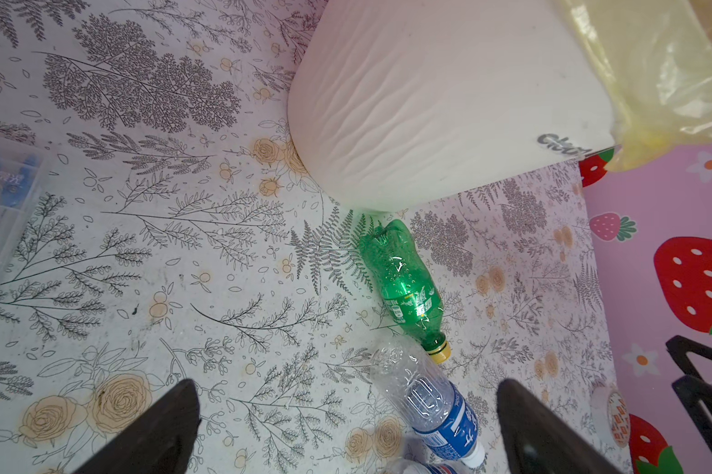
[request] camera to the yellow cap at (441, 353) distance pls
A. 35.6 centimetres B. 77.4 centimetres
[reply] A
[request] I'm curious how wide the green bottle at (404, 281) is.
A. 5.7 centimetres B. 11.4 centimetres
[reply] A
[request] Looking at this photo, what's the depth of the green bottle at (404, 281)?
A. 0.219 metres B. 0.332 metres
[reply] B
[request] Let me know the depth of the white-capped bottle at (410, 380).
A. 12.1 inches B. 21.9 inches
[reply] A
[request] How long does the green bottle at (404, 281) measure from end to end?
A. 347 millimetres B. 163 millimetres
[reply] B
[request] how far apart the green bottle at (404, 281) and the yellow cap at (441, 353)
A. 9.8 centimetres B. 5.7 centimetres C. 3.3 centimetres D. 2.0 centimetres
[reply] A
